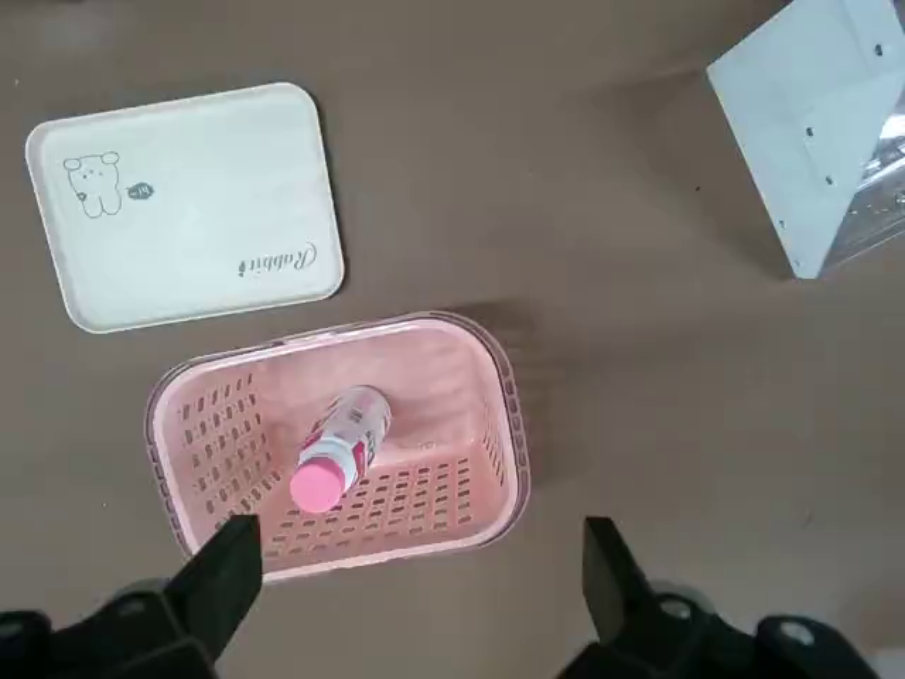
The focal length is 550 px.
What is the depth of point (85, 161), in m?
0.568
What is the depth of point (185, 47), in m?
0.553
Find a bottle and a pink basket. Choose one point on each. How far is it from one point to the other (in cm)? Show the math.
Bottle: at (340, 450), depth: about 43.4 cm
Pink basket: at (497, 439), depth: about 47.0 cm
Difference in the image plane: about 12.7 cm
Depth difference = 47.0 - 43.4 = 3.6 cm
Straight-line distance = sqrt(difference in the image plane^2 + depth difference^2) = sqrt(12.7^2 + 3.6^2) = 13.2 cm
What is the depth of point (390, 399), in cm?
60.4
